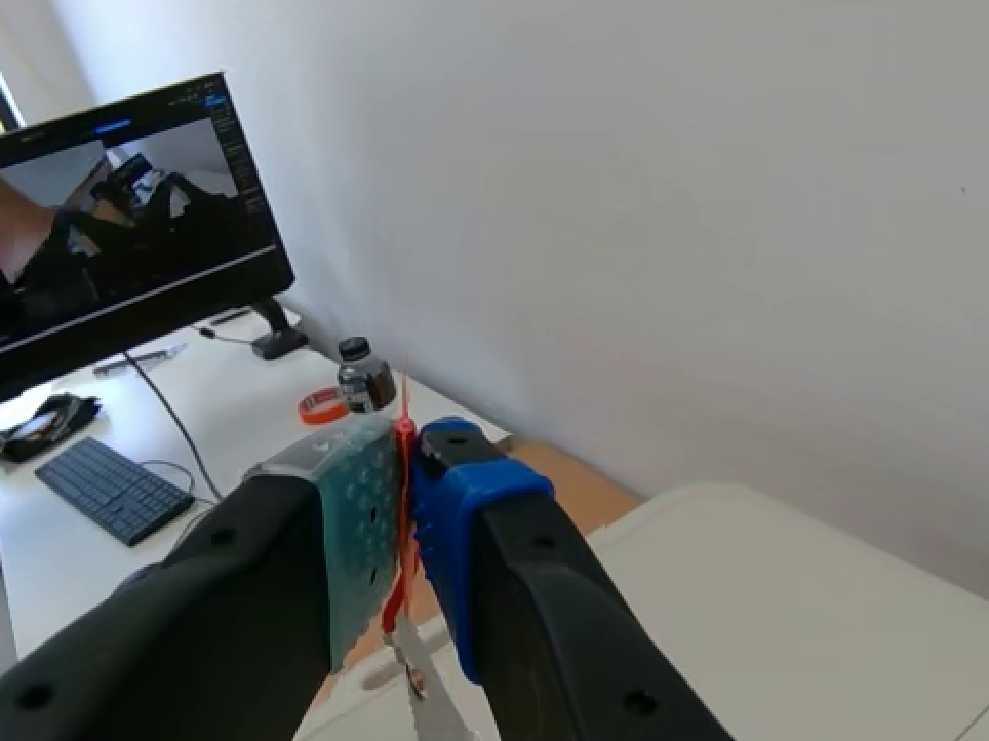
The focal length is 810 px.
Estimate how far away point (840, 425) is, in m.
0.700
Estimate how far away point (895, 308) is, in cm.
60.5
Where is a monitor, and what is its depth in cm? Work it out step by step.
Pixel: (33, 251)
Opposite edges: (20, 129), (87, 362)
Span in pixels = √((87 - 20)² + (362 - 129)²) = 242 px
True span ≈ 36.0 cm
Depth = focal length · true span / span in pixels = 810 · 36.0 / 242 = 120.5 cm
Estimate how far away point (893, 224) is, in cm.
57.8
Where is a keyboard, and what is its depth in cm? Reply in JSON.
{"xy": [111, 487], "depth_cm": 127.2}
